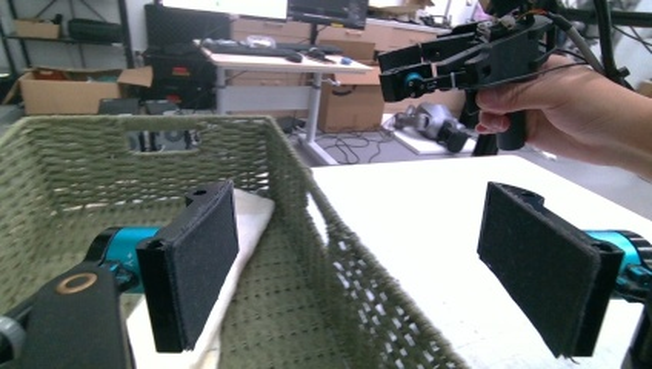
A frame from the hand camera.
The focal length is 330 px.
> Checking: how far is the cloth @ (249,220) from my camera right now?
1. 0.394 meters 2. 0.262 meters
1. 0.394 meters
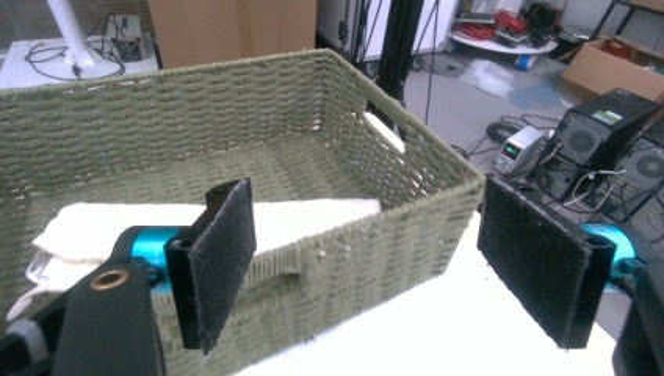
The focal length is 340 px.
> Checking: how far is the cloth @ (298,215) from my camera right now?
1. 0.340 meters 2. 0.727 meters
1. 0.340 meters
